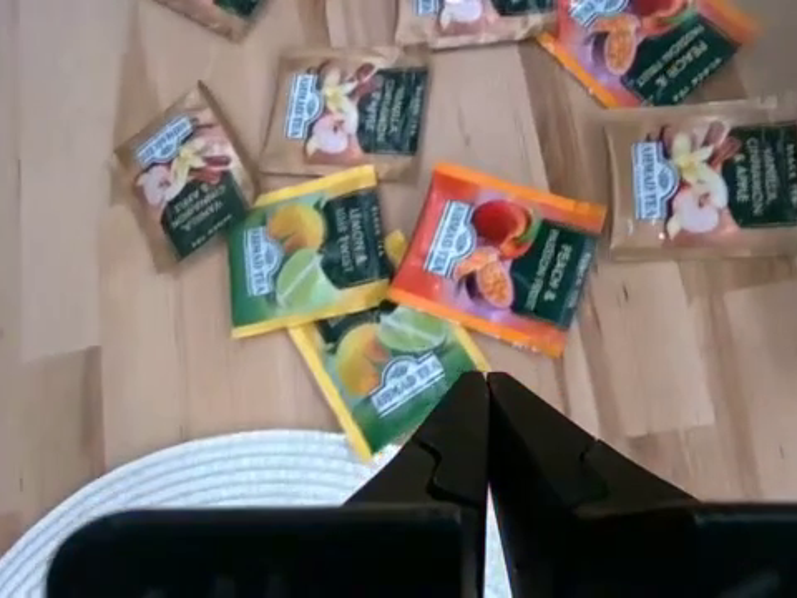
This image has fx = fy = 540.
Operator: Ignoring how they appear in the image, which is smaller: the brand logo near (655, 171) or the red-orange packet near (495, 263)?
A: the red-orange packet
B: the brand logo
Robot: B
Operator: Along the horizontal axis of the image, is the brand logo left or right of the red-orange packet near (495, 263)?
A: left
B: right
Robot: B
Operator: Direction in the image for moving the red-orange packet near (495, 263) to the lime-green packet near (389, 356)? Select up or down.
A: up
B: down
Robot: B
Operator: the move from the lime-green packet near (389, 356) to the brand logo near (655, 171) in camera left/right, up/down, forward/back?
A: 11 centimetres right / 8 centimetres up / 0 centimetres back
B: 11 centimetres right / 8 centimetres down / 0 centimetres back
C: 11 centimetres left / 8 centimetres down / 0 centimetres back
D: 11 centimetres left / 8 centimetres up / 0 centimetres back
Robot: A
